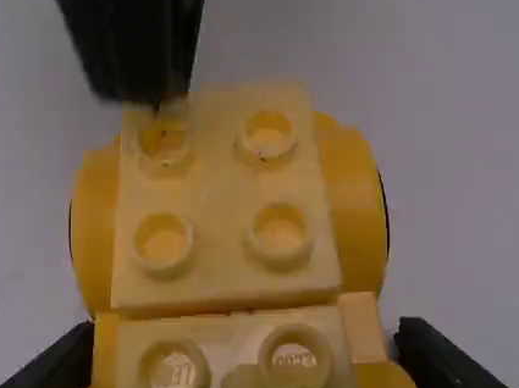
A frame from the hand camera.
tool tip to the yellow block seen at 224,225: 38 millimeters
